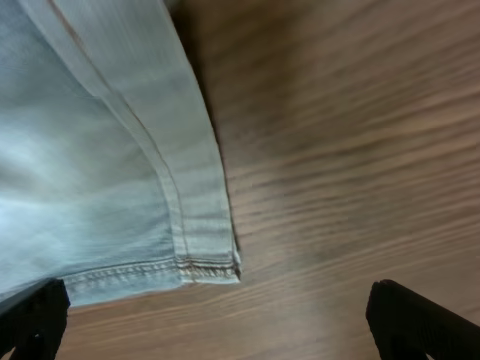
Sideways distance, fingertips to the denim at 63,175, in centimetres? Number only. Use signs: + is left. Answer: +8.1
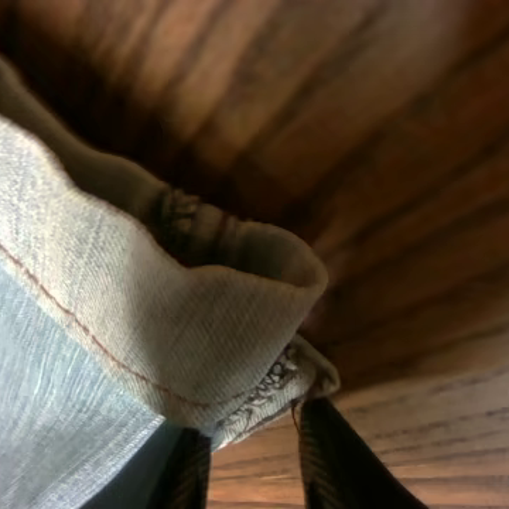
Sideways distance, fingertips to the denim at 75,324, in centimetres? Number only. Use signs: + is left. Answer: +3.9
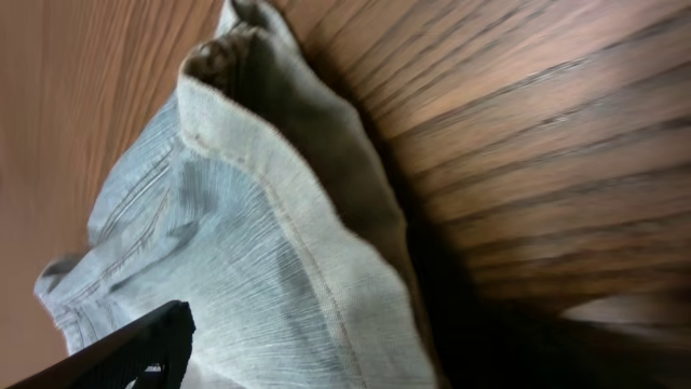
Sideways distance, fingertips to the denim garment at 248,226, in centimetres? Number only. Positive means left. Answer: +3.5
